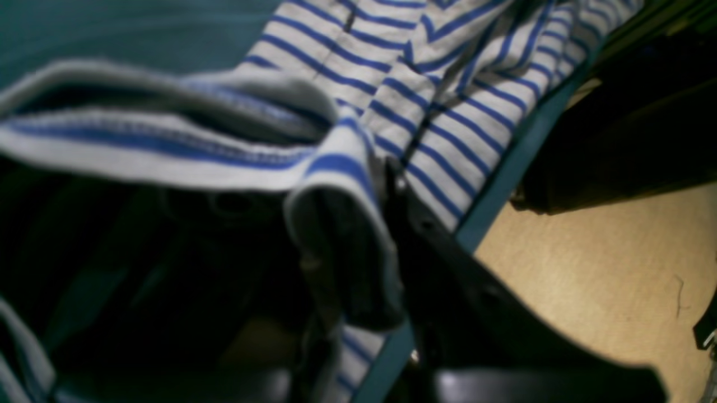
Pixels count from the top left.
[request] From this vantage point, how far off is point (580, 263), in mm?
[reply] 1137 mm.
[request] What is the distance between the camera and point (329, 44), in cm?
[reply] 20.5 cm.
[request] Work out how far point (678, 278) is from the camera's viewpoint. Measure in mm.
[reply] 1210 mm.
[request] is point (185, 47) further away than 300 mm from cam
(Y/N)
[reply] N.
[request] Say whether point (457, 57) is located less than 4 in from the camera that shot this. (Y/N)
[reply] N.
